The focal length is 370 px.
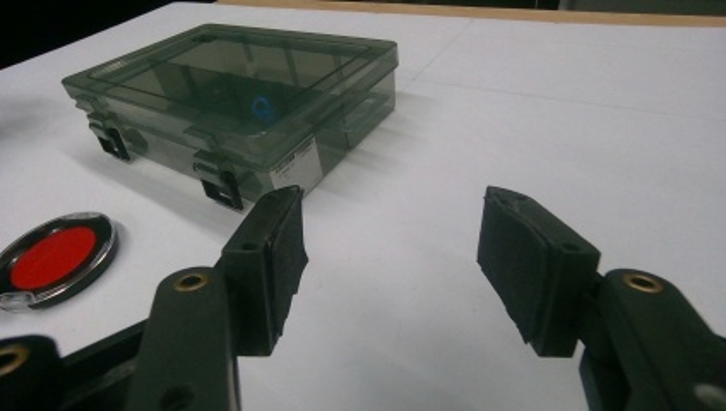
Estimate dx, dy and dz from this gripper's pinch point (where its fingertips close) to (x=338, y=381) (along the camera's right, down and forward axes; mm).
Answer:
(-18, 58, 24)

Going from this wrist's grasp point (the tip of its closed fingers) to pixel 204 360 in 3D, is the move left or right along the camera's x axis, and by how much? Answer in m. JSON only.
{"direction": "left", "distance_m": 0.031}

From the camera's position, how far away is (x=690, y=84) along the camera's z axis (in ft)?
0.84

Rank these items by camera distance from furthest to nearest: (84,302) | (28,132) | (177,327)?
(28,132), (84,302), (177,327)

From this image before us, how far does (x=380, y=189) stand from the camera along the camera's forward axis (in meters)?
0.21

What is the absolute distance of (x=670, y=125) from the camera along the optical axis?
0.23 meters

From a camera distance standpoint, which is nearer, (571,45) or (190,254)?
(190,254)

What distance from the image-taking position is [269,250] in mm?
74

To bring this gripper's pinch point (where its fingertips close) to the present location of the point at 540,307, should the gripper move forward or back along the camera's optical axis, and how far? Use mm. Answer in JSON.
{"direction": "back", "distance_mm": 38}

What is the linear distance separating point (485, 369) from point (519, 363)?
1.3 cm

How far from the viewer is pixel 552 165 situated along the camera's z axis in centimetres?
21.0

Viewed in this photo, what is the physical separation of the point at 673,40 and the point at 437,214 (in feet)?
0.95

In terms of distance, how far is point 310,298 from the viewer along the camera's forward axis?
164 mm

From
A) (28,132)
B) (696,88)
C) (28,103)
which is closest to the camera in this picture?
(696,88)

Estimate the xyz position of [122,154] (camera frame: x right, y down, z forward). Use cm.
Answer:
(-16.7, -3.5, 25.7)

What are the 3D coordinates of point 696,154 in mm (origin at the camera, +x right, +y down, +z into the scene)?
(184, -28, 204)

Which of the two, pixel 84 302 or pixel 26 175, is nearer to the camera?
pixel 84 302

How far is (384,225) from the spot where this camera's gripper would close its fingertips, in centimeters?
7.8

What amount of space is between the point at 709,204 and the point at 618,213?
42 mm

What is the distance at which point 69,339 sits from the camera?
0.16 meters

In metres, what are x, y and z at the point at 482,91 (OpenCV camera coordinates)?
(0.090, -0.085, 0.278)

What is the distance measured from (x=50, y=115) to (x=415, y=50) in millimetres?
344

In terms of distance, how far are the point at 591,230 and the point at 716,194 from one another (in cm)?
6.9

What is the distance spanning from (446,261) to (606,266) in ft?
0.22

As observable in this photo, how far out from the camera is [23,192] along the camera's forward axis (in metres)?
0.25

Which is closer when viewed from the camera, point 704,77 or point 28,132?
point 704,77

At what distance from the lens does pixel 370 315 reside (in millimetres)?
154
